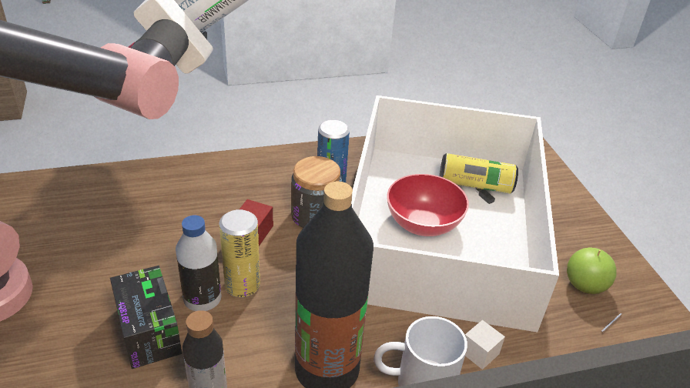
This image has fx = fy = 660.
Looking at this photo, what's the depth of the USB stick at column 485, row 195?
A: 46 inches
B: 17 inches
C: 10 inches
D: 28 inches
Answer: A
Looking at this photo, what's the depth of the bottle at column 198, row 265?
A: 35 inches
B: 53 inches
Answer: A
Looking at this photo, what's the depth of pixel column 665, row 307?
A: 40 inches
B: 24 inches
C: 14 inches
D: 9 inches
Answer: A
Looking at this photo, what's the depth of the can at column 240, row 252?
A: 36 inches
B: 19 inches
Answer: A
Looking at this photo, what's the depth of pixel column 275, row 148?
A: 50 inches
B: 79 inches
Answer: A
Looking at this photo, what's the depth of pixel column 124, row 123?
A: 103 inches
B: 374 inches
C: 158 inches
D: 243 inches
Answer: A
